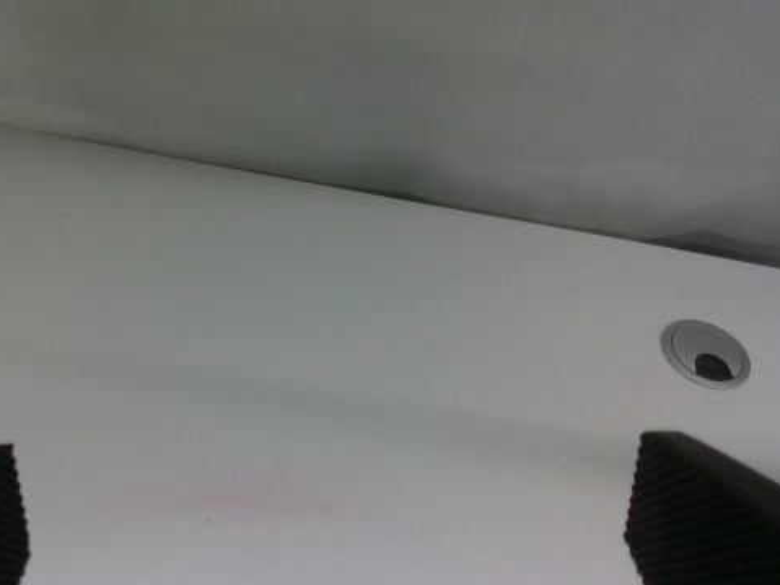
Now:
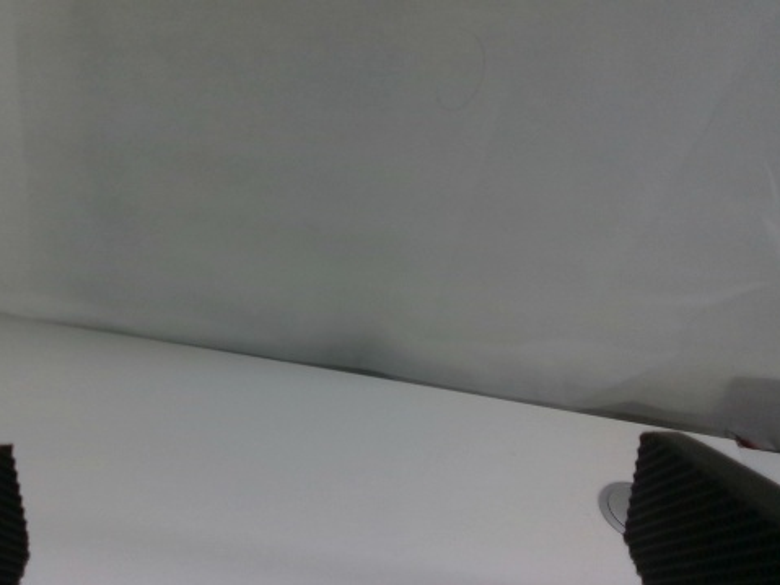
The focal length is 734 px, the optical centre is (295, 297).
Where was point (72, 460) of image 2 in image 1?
[82, 287]
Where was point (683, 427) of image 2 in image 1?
[757, 260]
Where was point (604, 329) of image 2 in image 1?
[687, 148]
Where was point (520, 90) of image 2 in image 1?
out of view
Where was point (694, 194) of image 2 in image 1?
out of view
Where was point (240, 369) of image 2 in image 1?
[265, 190]
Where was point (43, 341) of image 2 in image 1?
[46, 156]
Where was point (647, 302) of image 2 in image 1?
[742, 115]
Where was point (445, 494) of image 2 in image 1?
[490, 330]
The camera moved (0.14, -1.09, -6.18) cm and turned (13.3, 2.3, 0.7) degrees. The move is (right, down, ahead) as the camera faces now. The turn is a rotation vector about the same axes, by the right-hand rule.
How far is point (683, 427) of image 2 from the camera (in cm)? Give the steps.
Same point in image 1: (757, 260)
Lens distortion: small
With the camera's turn undone = (757, 260) rotated by (-13.3, -2.3, -0.7) degrees = (724, 425)
Shift in x = 724 - 683 = 41 px
Pixels from centre = 724 - 295 = 429 px
Depth = (focal length * move right - pixels from centre * move ahead) / shift = (734 * 0.14 - 429 * (-6.18)) / 41 = (102.76 - (-2651.22)) / 41 = 2753.98 / 41 = 67.2 cm
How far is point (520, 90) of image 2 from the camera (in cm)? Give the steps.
Same point in image 1: out of view, so can't triangulate
Depth: about 49.8 cm
